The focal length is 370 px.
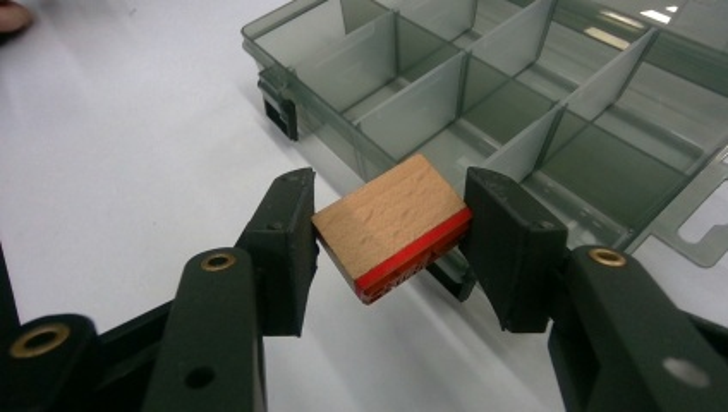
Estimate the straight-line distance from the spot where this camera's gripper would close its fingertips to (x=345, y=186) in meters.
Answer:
0.075

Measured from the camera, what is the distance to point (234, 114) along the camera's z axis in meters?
0.221

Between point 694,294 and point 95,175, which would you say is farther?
point 95,175

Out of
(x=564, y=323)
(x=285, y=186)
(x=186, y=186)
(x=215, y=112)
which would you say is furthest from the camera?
(x=215, y=112)

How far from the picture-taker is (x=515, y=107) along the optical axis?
159 mm

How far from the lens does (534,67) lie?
0.210 m

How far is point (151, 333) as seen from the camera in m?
0.064

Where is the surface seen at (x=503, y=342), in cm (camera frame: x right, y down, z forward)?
(5.2, 5.1, 13.8)

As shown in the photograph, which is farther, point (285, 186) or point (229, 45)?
point (229, 45)

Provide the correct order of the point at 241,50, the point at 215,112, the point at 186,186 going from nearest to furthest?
the point at 186,186
the point at 215,112
the point at 241,50

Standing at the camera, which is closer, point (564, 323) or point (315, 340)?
point (564, 323)

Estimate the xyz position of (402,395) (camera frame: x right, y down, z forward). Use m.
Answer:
(0.014, 0.068, 0.132)

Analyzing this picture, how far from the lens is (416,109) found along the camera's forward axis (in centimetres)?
16.7

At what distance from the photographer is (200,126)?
0.220 meters

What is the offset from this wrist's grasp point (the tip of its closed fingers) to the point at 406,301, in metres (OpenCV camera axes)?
(0.008, 0.032, 0.038)

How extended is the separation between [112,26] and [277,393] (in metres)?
0.310

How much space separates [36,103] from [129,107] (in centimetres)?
7.3

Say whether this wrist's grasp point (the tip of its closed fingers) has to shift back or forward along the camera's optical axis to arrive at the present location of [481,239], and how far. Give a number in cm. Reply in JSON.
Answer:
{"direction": "back", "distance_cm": 2.8}

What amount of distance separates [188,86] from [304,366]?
0.632 ft

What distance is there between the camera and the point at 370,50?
0.193 metres

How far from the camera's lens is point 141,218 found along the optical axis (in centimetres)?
18.9

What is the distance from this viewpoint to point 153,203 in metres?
0.193

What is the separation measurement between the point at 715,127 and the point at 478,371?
6.21 inches

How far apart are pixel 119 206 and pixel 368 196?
0.546ft

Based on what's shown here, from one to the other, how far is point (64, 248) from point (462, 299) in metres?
0.193

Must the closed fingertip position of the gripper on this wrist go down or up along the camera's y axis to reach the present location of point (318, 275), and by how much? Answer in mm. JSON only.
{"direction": "down", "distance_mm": 24}

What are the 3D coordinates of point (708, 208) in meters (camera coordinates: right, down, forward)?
(0.145, 0.001, 0.156)
